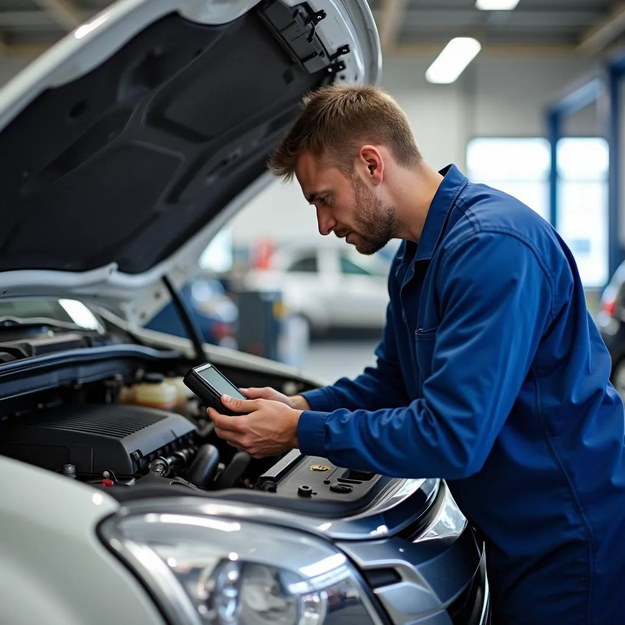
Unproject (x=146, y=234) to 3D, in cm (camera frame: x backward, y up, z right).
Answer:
(-221, 25, -53)

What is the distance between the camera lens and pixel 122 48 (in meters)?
1.29

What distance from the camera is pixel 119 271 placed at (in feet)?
7.59

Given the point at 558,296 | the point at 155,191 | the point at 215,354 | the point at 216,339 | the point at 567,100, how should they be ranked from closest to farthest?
the point at 558,296 < the point at 155,191 < the point at 215,354 < the point at 216,339 < the point at 567,100

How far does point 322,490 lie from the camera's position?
1.43m

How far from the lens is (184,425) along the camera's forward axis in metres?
1.89

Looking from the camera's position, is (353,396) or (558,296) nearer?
(558,296)

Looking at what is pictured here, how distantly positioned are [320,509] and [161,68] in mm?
964

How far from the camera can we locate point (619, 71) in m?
8.16

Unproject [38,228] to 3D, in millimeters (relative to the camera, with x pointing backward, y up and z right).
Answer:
(-1800, 218, -712)

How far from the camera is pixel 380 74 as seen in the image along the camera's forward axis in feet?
6.40

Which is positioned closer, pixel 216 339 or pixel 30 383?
pixel 30 383

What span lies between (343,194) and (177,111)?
0.54 metres

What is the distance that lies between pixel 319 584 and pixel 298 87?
1268 mm

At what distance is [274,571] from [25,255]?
120 cm

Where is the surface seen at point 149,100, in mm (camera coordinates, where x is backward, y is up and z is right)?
(-1578, 484, -371)

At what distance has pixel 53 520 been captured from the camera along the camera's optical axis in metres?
1.09

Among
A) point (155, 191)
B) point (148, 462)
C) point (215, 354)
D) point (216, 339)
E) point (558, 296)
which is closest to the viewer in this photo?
point (558, 296)

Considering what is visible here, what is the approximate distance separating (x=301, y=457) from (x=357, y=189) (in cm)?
67

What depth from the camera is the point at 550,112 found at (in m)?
11.0

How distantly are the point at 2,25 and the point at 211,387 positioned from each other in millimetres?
10773

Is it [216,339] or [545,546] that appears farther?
[216,339]

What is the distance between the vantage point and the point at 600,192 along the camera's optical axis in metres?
12.3
